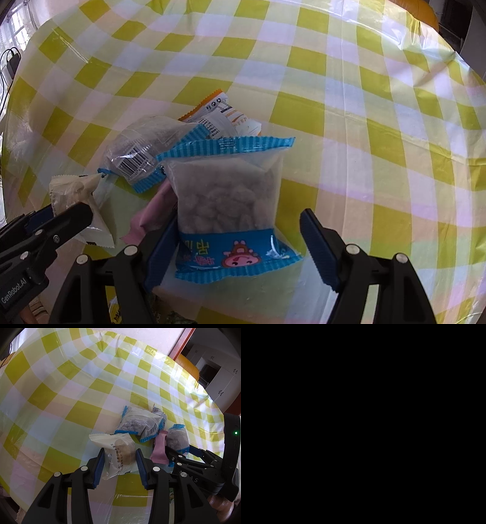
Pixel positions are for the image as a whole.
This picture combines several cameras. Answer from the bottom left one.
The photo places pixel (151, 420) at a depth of 15.5 cm.
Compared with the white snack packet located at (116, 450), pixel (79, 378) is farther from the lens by 10.6 cm.
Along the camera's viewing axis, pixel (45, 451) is 10.3 cm out.
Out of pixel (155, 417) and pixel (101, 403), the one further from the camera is pixel (101, 403).
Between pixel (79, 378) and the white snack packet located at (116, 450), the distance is 22.1 cm.
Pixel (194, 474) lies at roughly 7.9 cm from the camera.
